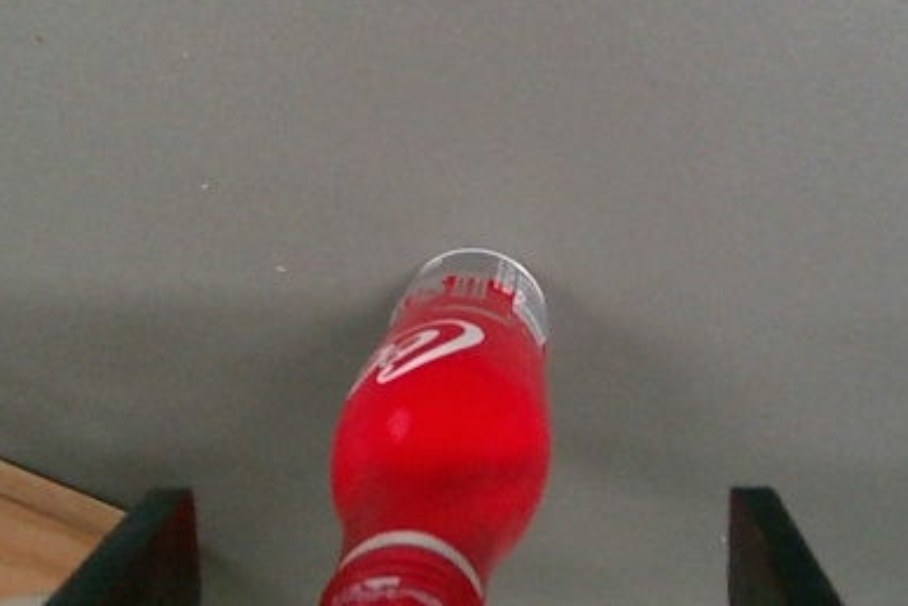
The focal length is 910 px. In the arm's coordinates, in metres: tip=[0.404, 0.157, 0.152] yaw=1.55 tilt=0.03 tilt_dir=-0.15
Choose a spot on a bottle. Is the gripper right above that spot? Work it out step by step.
Bottle: at (443, 429)
Spot straight below the gripper: (465, 412)
Gap right in the image ≈ -0.004 m
Gap up in the image ≈ -0.002 m
Image right, in the arm's axes = (cos(yaw), sin(yaw)) = (cos(1.55), sin(1.55)) = (0.021, 1.000)
Image up, in the arm's axes = (-sin(yaw), cos(yaw)) = (-1.000, 0.021)
Move = gap right × image right + gap up × image up = -0.004 × (0.021, 1.000) + (-0.002) × (-1.000, 0.021) = (0.002, -0.004) m
Target = tip + move = (0.404, 0.157) + (0.002, -0.004) = (0.406, 0.153) m
Length of the move = √(0.002² + (-0.004)²) = 0.004 m
Lined up (within 0.02 m)? 0.004 < 0.02, so yes
